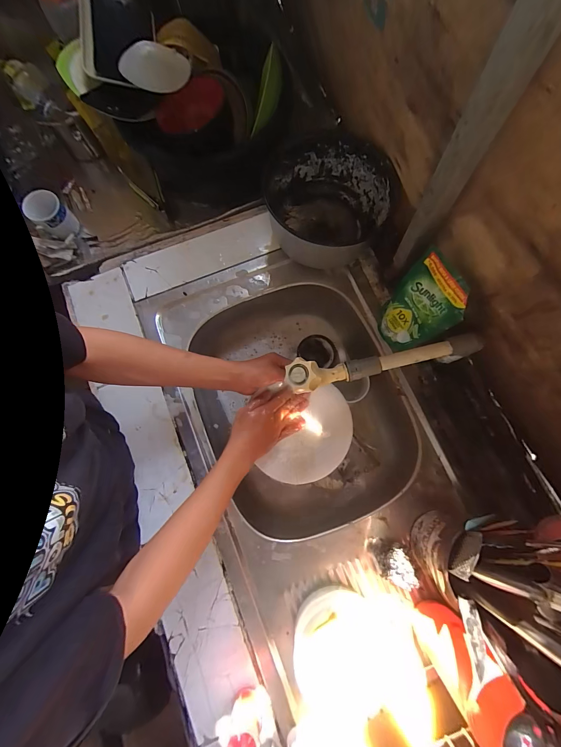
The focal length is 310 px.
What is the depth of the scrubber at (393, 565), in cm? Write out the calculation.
Endpoints: (381, 538), (409, 593)
Physical size ~ 10.1 cm
Size in pixels = sqrt((409 - 381)**2 + (593 - 538)**2) = 62 px
Distance = focal length * physical size / size in pixels = 310 * 10.1 / 62 = 50.5 cm
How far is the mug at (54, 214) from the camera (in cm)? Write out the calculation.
Endpoints: (29, 192), (68, 236)
Physical size ~ 15.0 cm
Size in pixels = sqrt((68 - 29)**2 + (236 - 192)**2) = 59 px
Distance = focal length * physical size / size in pixels = 310 * 15.0 / 59 = 78.8 cm
